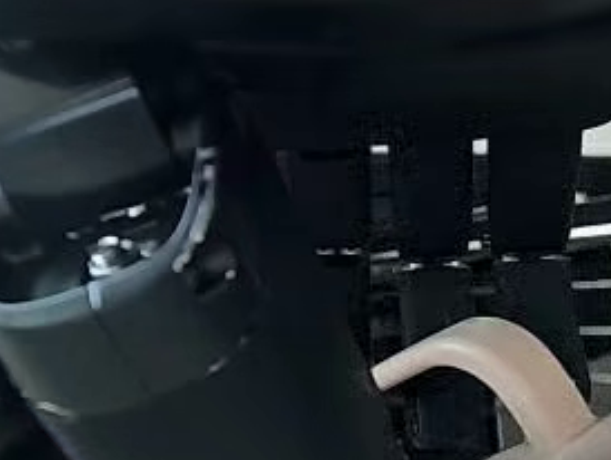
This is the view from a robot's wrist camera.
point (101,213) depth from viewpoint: 64 millimetres.
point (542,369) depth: 98 millimetres.
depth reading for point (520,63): 63 millimetres.
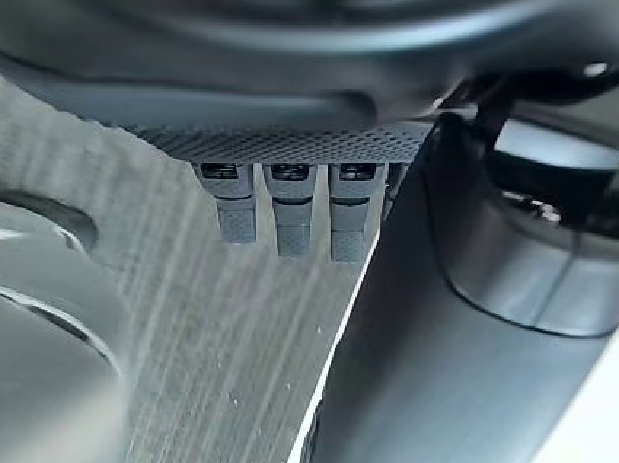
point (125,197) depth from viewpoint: 562 millimetres.
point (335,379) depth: 71 millimetres.
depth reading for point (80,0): 49 millimetres.
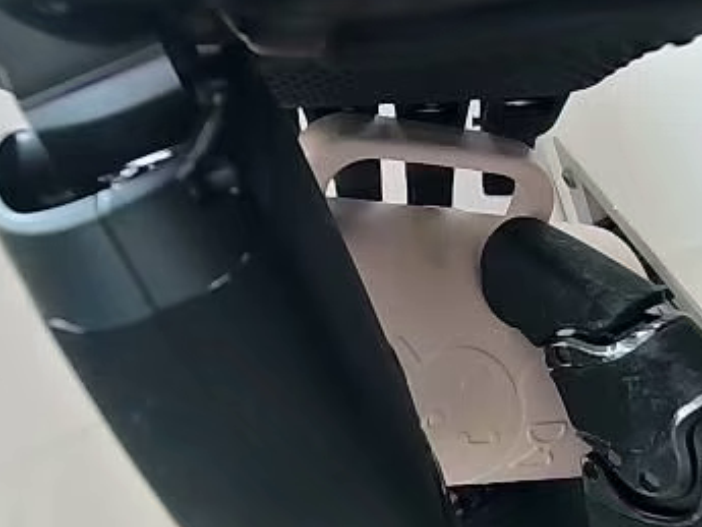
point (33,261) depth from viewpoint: 61 millimetres.
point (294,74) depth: 70 millimetres.
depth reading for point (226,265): 62 millimetres.
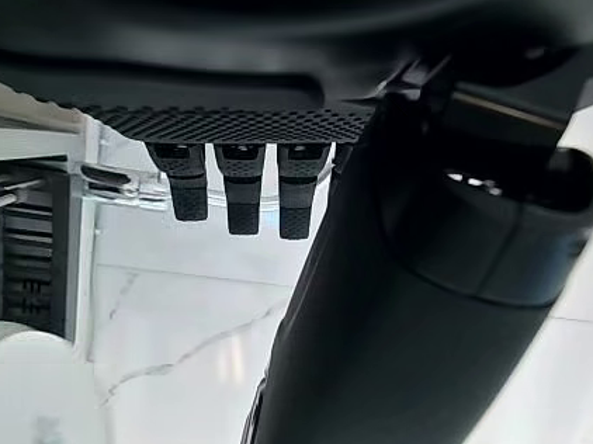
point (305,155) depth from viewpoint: 134 millimetres.
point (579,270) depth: 698 millimetres.
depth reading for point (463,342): 61 millimetres.
